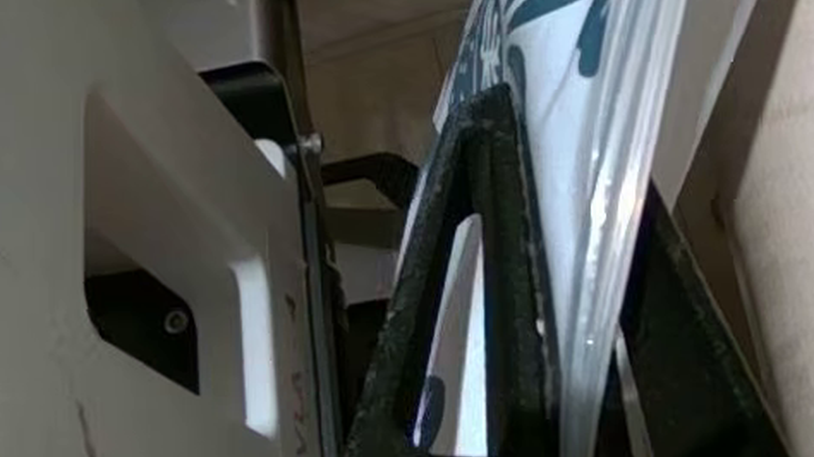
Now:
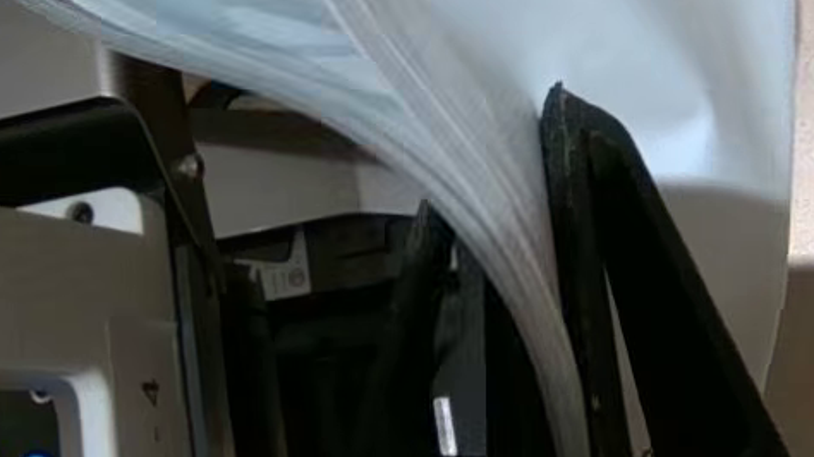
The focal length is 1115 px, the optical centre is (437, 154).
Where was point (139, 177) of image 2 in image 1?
[282, 136]
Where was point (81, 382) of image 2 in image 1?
[244, 270]
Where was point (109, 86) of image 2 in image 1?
[259, 51]
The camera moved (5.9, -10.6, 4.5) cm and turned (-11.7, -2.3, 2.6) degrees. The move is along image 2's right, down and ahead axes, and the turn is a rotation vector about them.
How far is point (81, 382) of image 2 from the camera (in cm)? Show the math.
Same point in image 1: (244, 270)
Lens distortion: small
With the camera's turn undone = (244, 270) rotated by (11.7, 2.3, -2.6) degrees = (290, 49)
Shift in y = 49 − 382 = -333 px
Pixels from centre = 49 − 154 = -105 px
Depth = (focal length × move down − pixels from centre × move ahead) / shift = (1115 × (-10.6) − (-105) × 4.5) / (-333) = (-11819 − (-472.5)) / (-333) = -11346.5 / (-333) = 34.1 cm
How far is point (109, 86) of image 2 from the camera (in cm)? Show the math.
Same point in image 1: (259, 51)
Lens distortion: small
With the camera's turn undone = (259, 51) rotated by (11.7, 2.3, -2.6) degrees = (289, -177)
Shift in y = -177 − 86 = -263 px
Pixels from centre = -177 − 154 = -331 px
Depth = (focal length × move down − pixels from centre × move ahead) / shift = (1115 × (-10.6) − (-331) × 4.5) / (-263) = (-11819 − (-1489.5)) / (-263) = -10329.5 / (-263) = 39.3 cm
